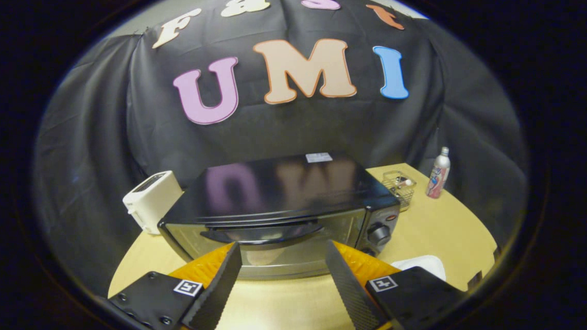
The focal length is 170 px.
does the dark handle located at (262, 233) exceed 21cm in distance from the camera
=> No
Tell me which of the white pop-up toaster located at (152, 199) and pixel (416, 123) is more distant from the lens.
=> Pixel (416, 123)
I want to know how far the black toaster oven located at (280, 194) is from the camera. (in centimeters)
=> 22.1cm
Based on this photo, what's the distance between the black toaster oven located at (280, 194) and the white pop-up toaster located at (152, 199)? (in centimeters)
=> 42.6cm
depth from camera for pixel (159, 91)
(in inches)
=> 19.9in
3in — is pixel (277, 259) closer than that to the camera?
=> No
